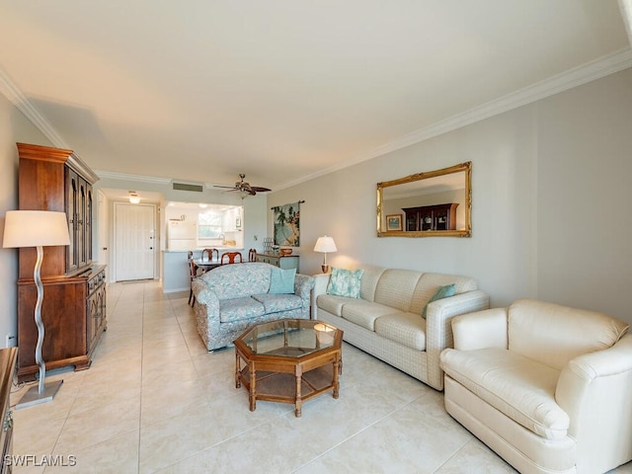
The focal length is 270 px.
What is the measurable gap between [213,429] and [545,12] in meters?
3.27

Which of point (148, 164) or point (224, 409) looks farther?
point (148, 164)

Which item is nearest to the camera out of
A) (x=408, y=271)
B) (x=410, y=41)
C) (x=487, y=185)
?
(x=410, y=41)

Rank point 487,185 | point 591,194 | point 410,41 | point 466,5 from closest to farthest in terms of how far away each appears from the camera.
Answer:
point 466,5 → point 410,41 → point 591,194 → point 487,185

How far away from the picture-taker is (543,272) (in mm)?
2369

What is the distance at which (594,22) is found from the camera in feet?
5.40

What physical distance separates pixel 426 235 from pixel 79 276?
3687mm

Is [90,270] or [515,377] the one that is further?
[90,270]

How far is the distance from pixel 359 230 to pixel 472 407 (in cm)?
284

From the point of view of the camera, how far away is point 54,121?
3027 mm

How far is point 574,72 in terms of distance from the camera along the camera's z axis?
2.13 m

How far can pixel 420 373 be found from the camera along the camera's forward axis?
2373mm

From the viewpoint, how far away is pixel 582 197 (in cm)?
215

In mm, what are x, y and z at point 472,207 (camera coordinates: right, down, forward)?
(1648, -307, 2861)

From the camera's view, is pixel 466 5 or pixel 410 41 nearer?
pixel 466 5

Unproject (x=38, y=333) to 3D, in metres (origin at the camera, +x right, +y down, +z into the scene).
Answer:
(-2.45, 0.85, 2.39)

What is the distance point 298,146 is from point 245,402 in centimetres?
313

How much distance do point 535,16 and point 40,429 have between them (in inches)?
159

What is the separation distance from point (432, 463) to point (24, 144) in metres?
3.88

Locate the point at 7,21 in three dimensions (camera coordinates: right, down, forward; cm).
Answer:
(-184, -129, 162)

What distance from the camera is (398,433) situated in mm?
1787

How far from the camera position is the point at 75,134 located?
3395 millimetres

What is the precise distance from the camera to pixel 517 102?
2484 mm
